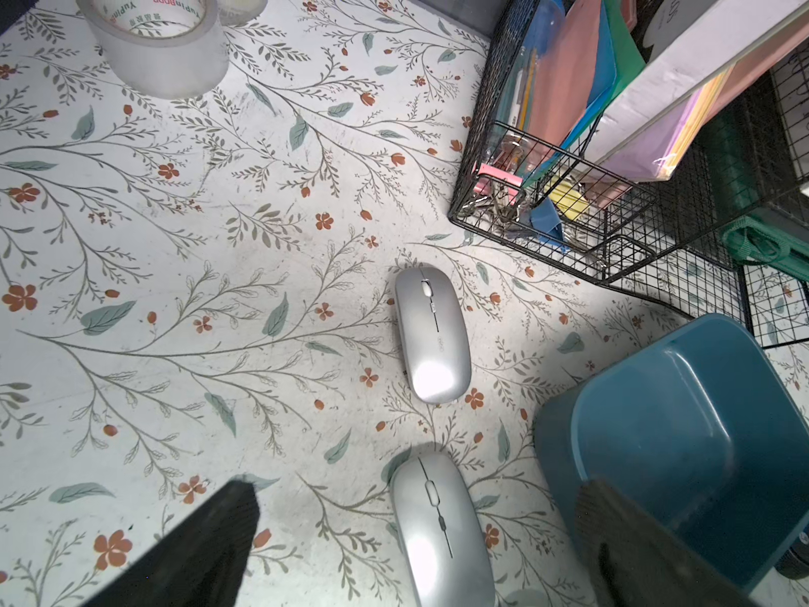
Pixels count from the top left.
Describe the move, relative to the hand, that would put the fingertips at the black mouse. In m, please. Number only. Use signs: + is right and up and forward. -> +0.354, -0.246, +0.112
